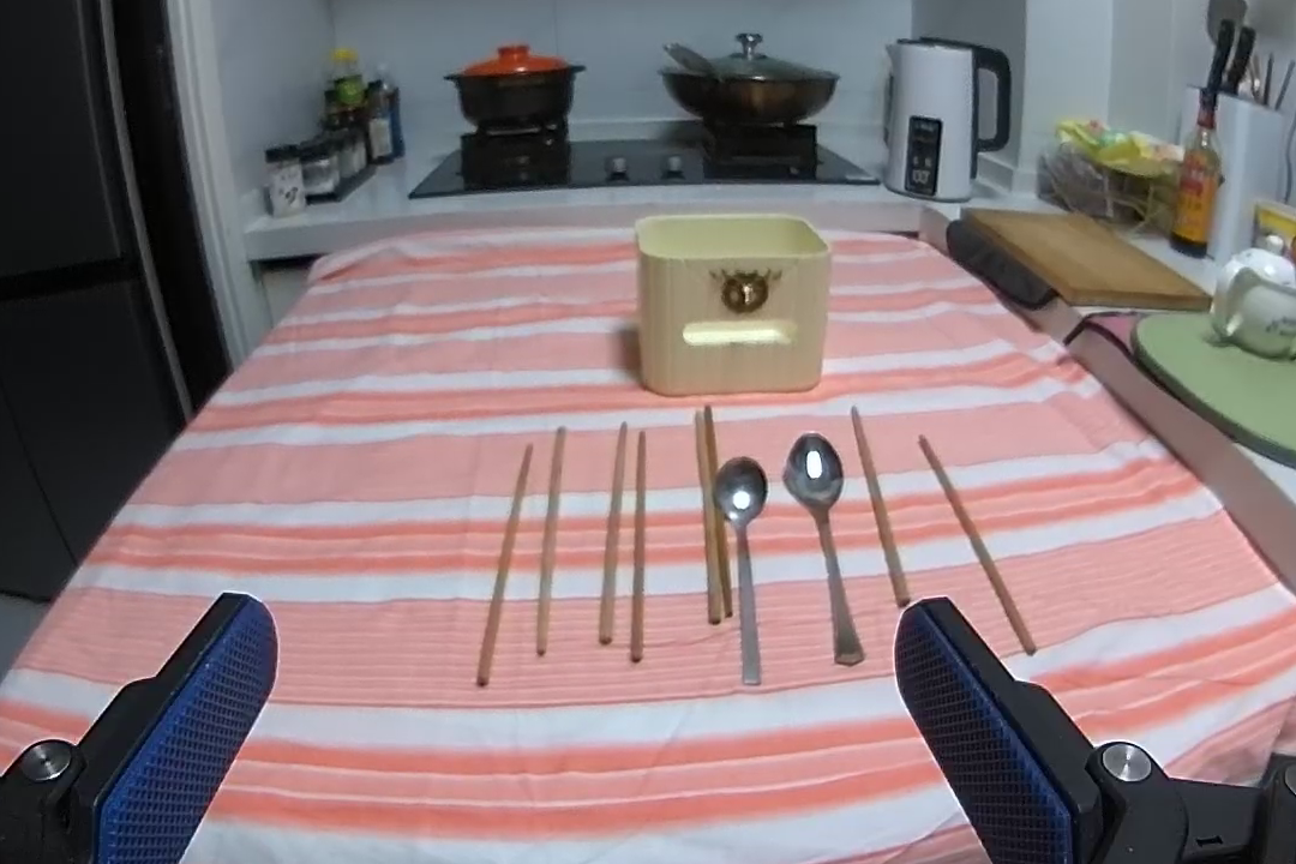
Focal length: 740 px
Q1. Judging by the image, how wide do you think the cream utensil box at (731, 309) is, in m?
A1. 0.158 m

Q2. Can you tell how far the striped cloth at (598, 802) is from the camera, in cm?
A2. 29.4 cm

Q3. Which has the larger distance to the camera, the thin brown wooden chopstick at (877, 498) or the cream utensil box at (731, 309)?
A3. the cream utensil box

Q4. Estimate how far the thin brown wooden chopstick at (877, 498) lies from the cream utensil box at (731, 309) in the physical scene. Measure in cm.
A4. 19.8 cm

